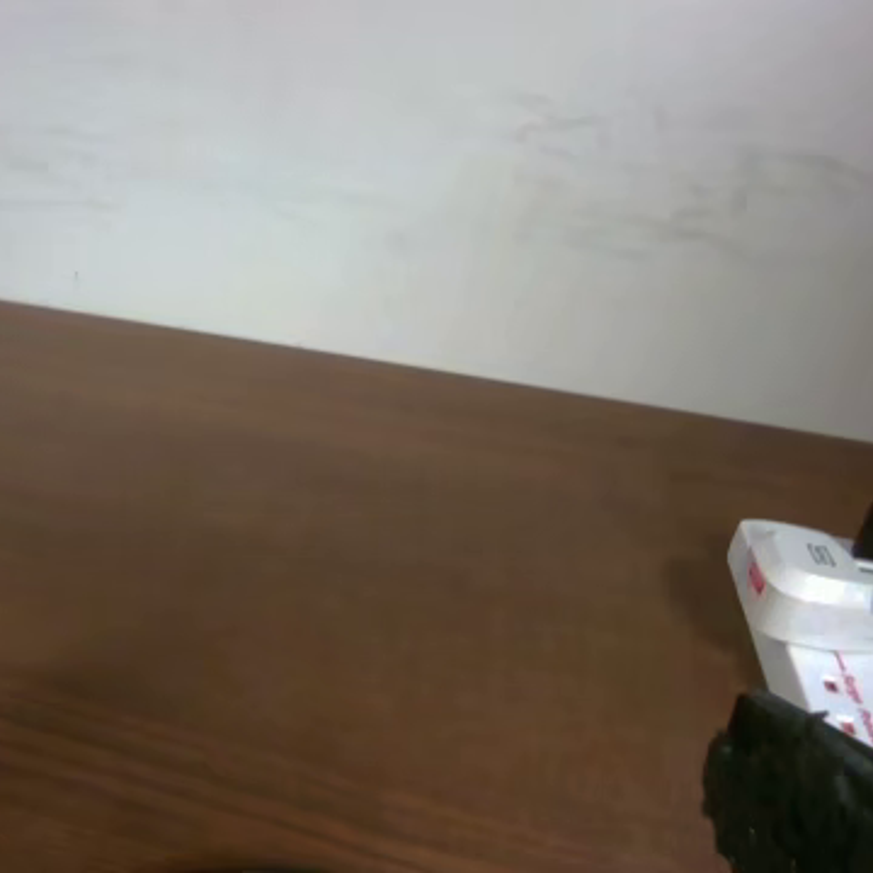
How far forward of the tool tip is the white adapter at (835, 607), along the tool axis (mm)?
197 millimetres along the approach axis.
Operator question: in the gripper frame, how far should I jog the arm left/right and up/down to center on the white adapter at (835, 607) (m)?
It's 0.200 metres right and 0.130 metres down.
